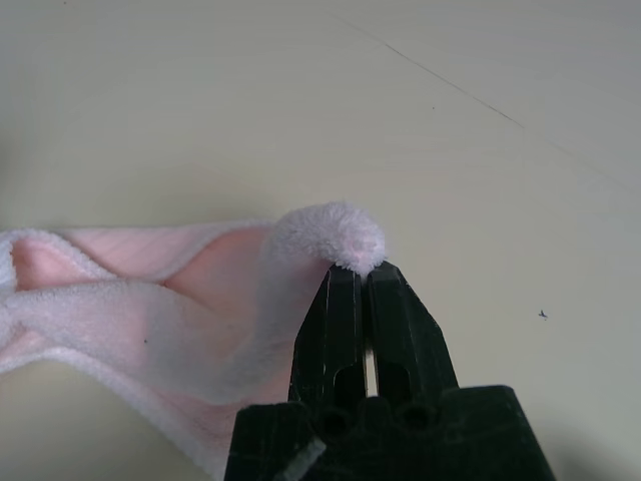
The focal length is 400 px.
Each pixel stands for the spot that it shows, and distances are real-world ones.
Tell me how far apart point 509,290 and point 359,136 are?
0.562 feet

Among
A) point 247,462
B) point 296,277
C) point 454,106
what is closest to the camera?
point 247,462

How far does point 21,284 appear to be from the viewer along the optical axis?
8.95 inches

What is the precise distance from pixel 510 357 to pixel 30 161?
1.148ft

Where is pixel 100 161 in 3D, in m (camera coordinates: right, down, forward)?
(-0.150, -0.055, 0.274)

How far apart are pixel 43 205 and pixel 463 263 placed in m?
0.290

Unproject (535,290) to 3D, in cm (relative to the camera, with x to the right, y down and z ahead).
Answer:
(16.7, 3.8, 29.7)

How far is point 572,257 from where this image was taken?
0.319 meters

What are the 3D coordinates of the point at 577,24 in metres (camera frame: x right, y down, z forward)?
(0.347, -0.286, 0.518)

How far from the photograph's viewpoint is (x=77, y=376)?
0.198m

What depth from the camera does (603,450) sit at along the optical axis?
246 mm

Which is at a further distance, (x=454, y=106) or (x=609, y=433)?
(x=454, y=106)

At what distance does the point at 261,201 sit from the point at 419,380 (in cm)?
22.7

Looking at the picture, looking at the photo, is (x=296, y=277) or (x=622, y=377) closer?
(x=296, y=277)

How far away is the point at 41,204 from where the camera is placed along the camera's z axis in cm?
24.7

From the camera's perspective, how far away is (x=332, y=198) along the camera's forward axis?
30.1 cm

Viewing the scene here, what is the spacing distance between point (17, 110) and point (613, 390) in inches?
18.25

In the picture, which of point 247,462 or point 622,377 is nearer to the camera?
point 247,462

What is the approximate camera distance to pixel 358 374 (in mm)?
83

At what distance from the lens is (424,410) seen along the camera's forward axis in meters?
0.066

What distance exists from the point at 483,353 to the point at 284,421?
234mm

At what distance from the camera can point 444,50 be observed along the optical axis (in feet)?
1.401

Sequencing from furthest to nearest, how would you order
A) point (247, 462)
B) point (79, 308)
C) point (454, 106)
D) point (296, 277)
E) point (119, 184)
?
1. point (454, 106)
2. point (119, 184)
3. point (79, 308)
4. point (296, 277)
5. point (247, 462)
